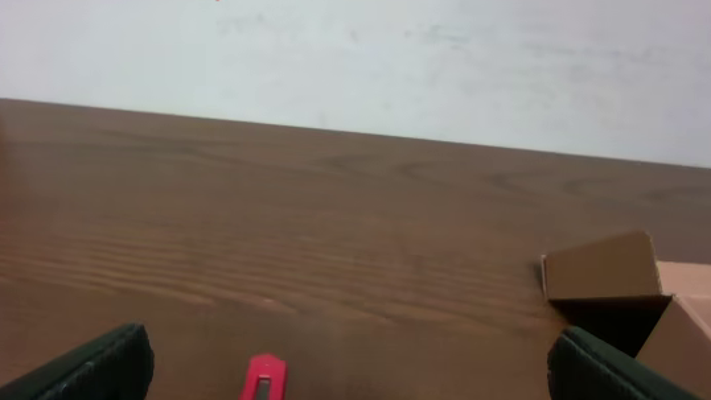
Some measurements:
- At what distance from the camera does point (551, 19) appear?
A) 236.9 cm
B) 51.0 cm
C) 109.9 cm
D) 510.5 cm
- B
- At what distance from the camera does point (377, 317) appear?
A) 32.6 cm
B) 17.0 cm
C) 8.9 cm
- A
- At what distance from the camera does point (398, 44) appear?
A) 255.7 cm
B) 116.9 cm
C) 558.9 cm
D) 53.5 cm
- D
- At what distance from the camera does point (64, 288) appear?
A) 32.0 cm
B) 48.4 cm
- A
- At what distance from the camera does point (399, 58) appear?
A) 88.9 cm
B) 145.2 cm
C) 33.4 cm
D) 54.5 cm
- D
